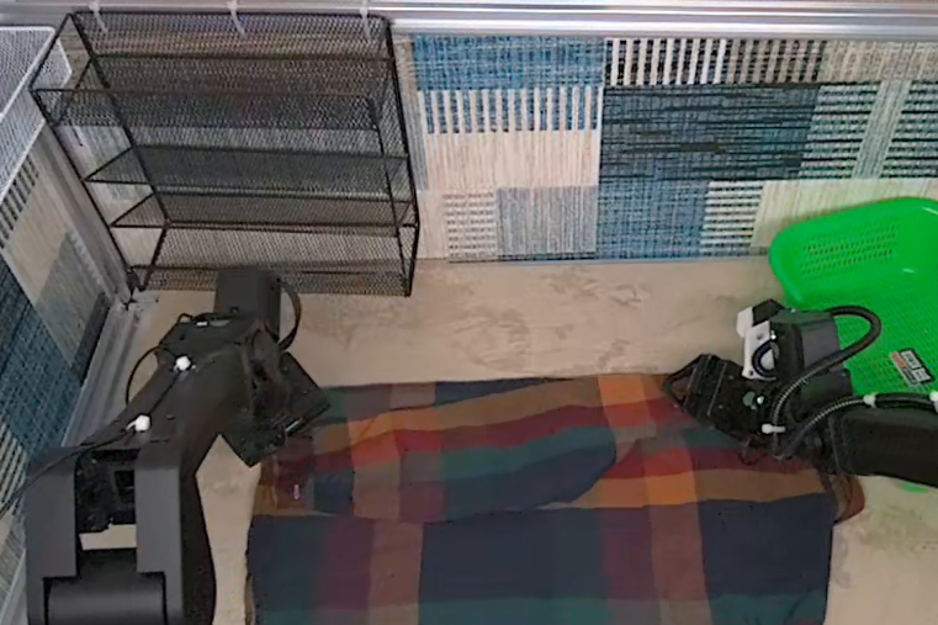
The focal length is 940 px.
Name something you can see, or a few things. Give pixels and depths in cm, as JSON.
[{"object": "black wire mesh shelf", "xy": [218, 151], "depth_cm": 112.8}]
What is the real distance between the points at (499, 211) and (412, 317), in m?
0.179
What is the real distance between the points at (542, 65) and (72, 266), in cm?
63.1
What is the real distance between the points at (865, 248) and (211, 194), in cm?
83.4
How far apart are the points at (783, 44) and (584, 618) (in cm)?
65.8
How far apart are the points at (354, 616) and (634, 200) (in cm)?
62.2
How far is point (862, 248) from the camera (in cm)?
119.0
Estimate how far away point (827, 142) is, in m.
1.150
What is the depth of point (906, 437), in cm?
70.4
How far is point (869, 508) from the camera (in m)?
1.001
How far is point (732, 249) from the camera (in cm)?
127.6
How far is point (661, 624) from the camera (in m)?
0.913
